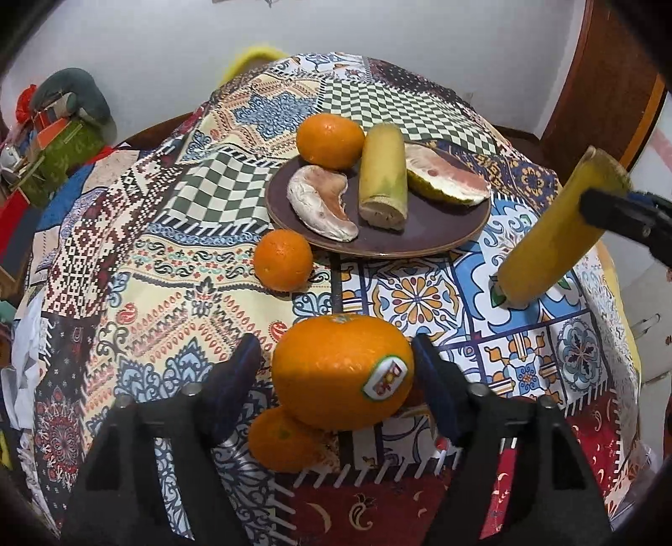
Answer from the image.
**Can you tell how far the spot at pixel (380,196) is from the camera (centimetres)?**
16.3 centimetres

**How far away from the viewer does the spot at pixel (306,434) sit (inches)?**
3.8 inches

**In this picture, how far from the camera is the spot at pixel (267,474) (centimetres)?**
9.6 centimetres

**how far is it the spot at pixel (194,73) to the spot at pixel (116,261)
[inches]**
50.8 inches

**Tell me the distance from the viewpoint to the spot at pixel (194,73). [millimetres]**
844 millimetres

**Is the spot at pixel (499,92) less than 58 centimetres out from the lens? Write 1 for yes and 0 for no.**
0

